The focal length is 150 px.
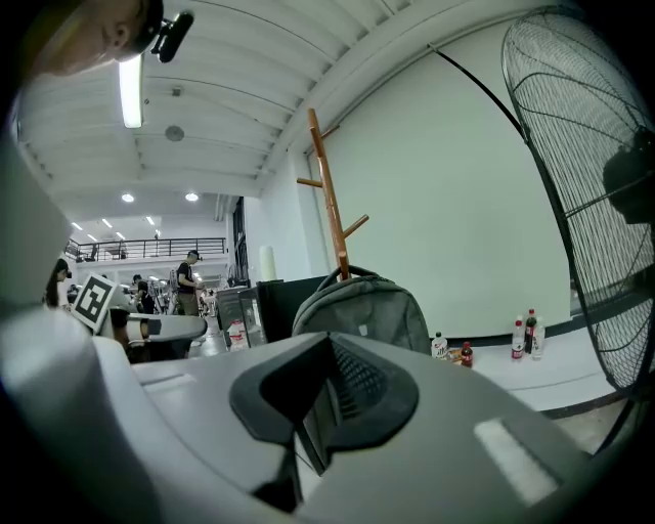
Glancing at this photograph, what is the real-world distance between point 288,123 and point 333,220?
195.6cm

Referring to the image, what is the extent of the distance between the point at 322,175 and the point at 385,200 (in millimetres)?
767

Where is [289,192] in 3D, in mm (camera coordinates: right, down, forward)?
(-471, -758, 1687)

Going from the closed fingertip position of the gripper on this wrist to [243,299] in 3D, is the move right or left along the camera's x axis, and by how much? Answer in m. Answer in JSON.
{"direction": "left", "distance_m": 0.419}

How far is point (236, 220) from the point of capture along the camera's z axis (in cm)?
565.0

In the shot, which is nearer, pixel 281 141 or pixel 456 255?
pixel 456 255

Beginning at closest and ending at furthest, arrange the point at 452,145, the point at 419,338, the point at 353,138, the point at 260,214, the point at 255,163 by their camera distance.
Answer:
the point at 419,338 < the point at 452,145 < the point at 353,138 < the point at 255,163 < the point at 260,214

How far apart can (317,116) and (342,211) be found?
42.72 inches

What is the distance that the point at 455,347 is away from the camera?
712 millimetres

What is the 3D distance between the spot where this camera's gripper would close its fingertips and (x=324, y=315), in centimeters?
20.0

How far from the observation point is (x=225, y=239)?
6.345m

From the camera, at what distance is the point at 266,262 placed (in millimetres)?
651

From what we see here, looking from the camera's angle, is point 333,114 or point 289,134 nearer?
point 333,114

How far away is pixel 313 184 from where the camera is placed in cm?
45.3

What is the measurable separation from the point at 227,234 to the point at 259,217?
4.653 m

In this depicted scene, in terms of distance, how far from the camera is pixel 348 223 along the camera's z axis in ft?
4.350

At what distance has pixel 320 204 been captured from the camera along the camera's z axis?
160.3 centimetres

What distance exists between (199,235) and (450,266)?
319.47 inches

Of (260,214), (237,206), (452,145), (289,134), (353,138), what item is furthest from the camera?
(237,206)

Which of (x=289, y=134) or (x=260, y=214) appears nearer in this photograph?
(x=289, y=134)

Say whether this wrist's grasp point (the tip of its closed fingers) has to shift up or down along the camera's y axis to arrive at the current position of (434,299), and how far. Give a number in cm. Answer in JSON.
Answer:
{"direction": "down", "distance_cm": 20.6}

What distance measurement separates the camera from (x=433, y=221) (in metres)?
0.820

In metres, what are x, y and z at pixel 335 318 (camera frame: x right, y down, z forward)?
(0.011, 0.123, 0.299)

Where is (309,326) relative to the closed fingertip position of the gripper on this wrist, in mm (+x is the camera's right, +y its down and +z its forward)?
(-32, 82, 177)

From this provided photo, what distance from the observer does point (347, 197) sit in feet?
4.309

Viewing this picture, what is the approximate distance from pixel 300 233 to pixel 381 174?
2.991ft

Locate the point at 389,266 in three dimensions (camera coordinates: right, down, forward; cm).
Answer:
(43.1, 6.3, 106.8)
